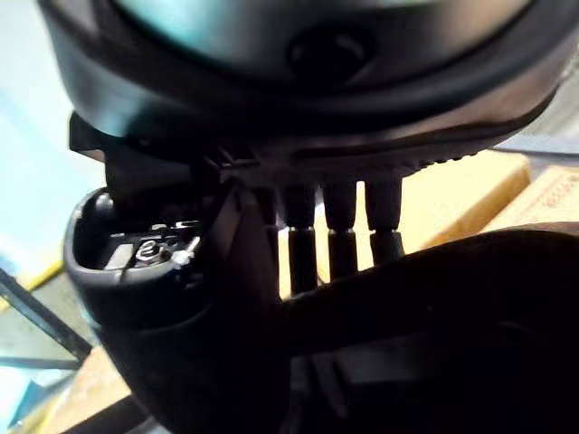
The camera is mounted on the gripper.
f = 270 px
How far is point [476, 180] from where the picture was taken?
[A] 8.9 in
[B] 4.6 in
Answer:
A
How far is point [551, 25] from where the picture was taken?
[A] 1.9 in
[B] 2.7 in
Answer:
A
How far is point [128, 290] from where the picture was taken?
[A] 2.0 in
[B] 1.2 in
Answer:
A
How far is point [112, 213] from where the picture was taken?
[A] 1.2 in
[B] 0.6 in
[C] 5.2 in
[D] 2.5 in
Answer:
D
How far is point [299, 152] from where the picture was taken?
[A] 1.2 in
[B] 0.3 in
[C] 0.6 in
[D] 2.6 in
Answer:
D
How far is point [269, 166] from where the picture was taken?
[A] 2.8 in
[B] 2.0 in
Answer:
A
